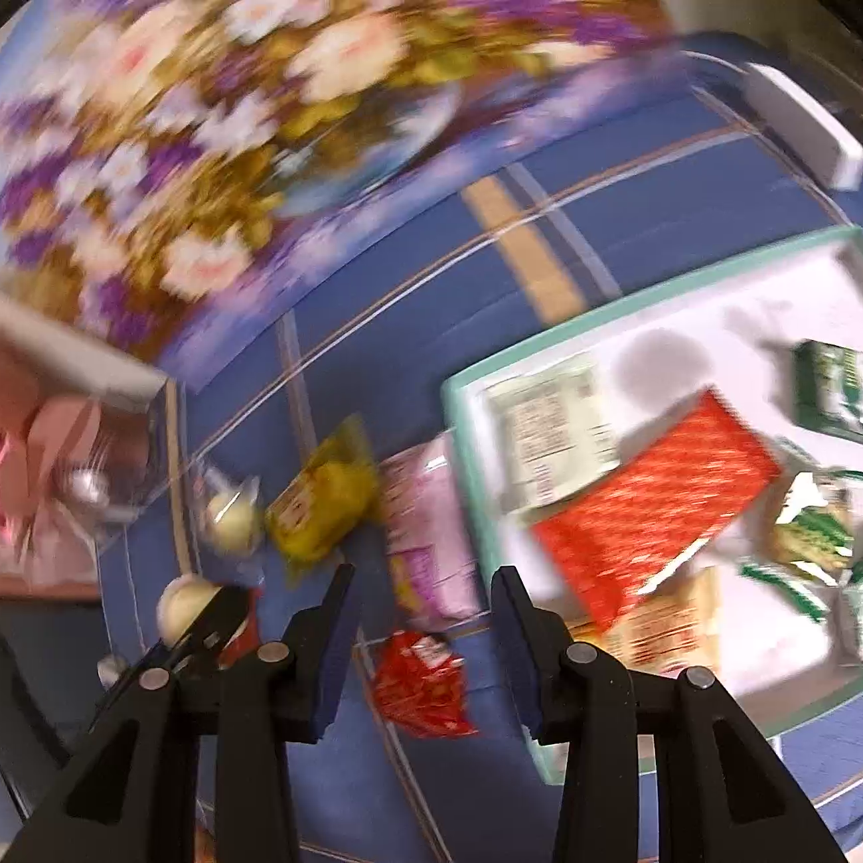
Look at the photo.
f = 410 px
Query: Figure out the length of the pink packet located at <431, 561>. Use millimeters. Return JSON.
Result: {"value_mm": 99}
Query: open gripper how much for the pink packet located at <431, 561> (millimeters)? Return JSON.
Result: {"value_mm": 43}
Query: What's the distance from my viewpoint to the red snack bag located at <700, 474> (millimeters)? Return JSON.
Result: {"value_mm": 159}
